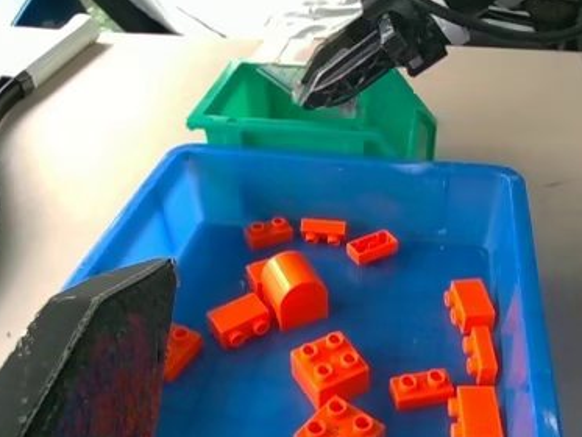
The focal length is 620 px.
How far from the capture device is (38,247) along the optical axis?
1.411 ft

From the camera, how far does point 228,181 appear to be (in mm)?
409

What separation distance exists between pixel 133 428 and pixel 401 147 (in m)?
0.41

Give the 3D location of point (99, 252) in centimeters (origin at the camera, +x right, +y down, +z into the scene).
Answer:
(-9.7, 1.8, 32.2)

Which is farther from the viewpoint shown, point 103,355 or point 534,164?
point 534,164

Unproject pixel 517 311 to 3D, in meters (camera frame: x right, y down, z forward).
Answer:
(0.107, 0.044, 0.282)

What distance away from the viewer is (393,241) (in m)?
0.38

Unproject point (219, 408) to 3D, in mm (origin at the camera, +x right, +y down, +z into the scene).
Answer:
(-35, 94, 302)

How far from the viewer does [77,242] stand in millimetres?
431

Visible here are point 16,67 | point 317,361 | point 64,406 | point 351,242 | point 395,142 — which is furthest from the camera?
point 16,67

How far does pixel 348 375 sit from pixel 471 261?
0.419 ft

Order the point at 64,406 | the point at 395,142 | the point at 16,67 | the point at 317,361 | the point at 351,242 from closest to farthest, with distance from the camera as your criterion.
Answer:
the point at 64,406 < the point at 317,361 < the point at 351,242 < the point at 395,142 < the point at 16,67

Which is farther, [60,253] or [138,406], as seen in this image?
[60,253]

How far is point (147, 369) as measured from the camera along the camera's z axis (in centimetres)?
8.6

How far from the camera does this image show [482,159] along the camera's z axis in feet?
1.61

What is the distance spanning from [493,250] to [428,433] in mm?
135

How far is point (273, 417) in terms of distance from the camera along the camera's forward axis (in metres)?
0.29

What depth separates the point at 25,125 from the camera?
59.2 cm

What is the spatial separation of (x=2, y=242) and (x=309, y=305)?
0.771 ft

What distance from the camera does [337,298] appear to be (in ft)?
1.17

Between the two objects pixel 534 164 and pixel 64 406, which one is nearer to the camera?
pixel 64 406

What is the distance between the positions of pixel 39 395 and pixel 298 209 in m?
0.35

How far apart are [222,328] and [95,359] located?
26.2 cm
